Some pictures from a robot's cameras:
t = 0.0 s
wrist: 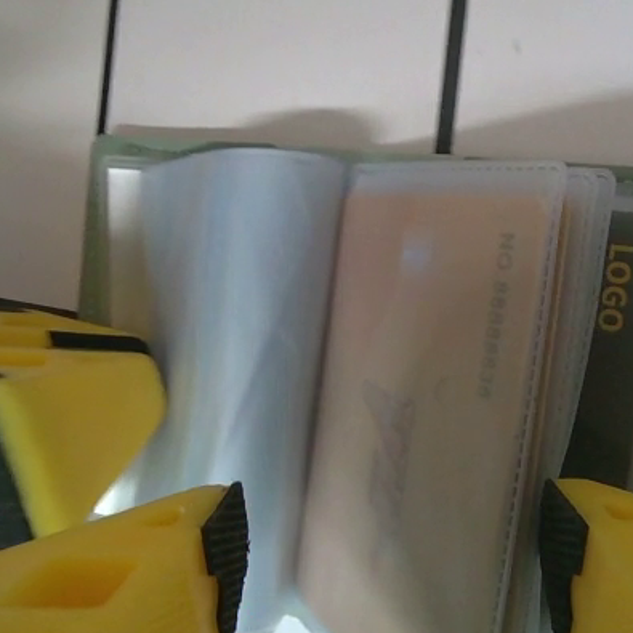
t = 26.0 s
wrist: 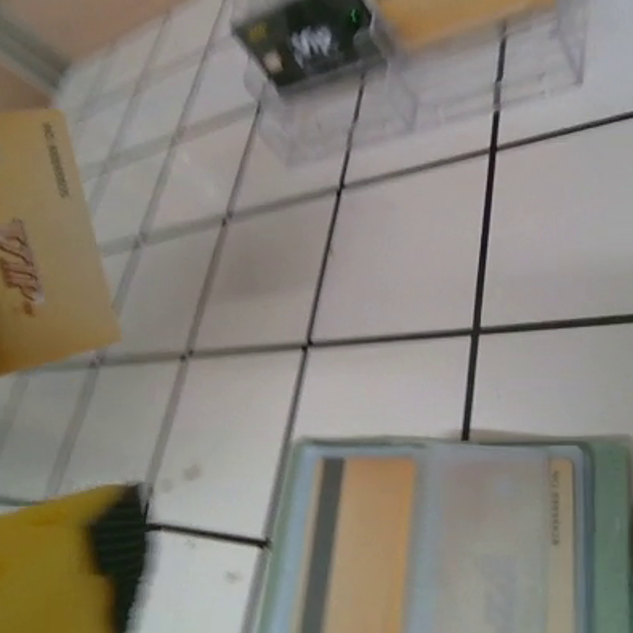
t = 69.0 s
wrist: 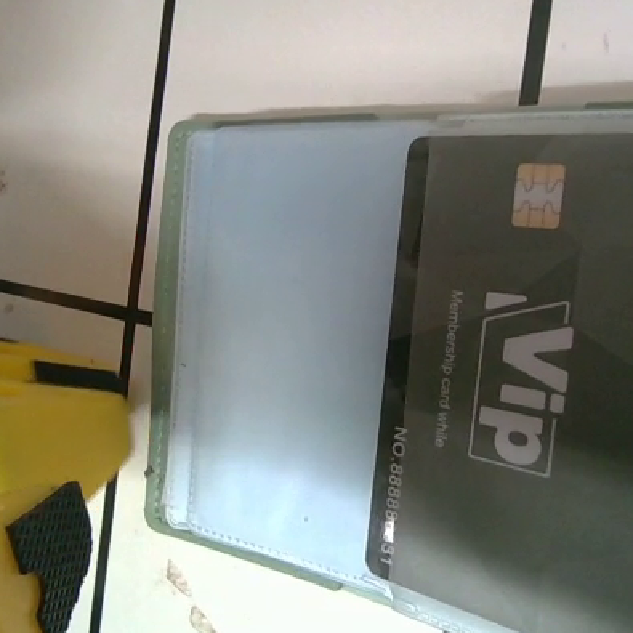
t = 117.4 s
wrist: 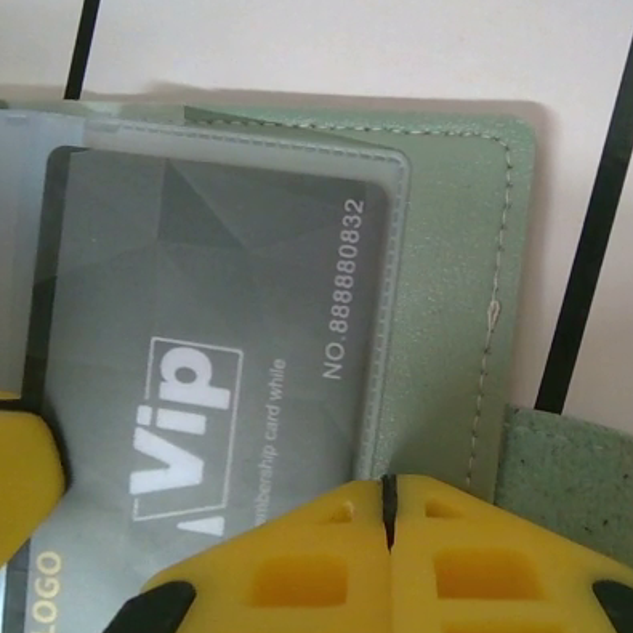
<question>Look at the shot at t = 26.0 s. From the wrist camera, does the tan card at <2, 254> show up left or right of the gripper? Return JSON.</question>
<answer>{"result": "left"}</answer>
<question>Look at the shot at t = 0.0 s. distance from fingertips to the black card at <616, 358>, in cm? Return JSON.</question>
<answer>{"result_cm": 5}</answer>
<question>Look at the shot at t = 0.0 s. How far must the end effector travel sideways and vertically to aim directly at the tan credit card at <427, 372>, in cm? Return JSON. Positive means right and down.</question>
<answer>{"right_cm": 1, "down_cm": -1}</answer>
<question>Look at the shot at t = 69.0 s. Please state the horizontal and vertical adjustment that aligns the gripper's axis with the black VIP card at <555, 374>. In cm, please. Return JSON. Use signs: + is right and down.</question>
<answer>{"right_cm": 3, "down_cm": -1}</answer>
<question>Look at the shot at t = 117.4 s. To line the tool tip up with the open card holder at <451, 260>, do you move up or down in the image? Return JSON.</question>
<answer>{"result": "up"}</answer>
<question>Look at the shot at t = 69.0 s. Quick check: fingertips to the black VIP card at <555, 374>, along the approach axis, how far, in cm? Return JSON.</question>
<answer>{"result_cm": 2}</answer>
